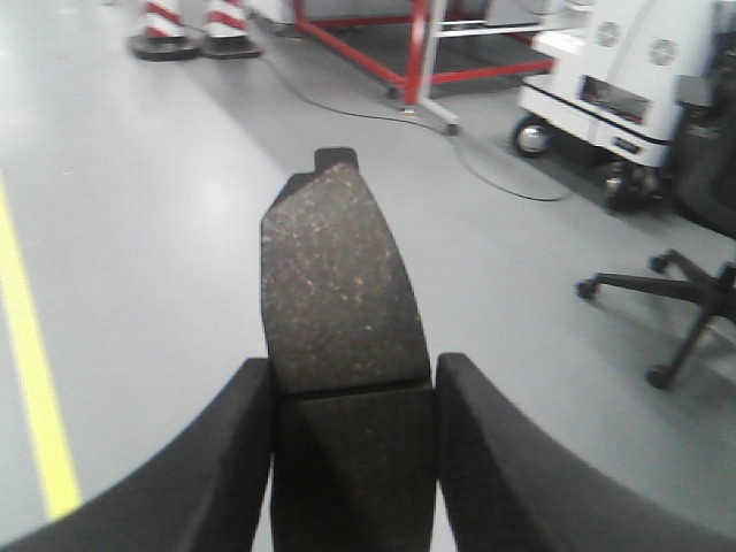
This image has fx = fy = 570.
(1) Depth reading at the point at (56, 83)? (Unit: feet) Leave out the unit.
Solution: 9
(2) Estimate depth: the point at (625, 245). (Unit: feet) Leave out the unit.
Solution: 7
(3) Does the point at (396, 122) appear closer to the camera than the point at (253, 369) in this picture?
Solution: no
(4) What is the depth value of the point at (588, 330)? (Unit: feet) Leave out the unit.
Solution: 6
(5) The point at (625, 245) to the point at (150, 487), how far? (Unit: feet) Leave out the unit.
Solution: 7
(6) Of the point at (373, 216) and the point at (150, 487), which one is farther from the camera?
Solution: point at (373, 216)
